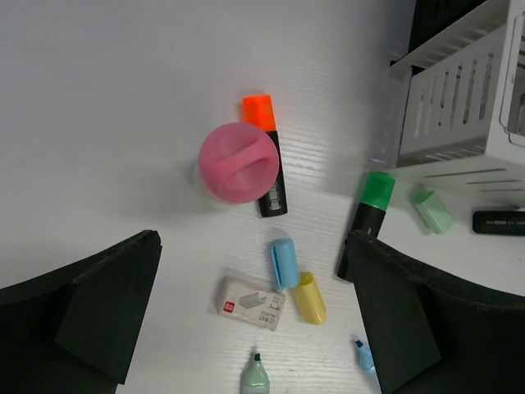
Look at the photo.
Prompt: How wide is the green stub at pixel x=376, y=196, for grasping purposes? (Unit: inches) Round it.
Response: 1 inch

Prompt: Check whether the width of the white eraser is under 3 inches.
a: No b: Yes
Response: b

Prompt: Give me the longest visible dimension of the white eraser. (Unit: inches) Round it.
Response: 2 inches

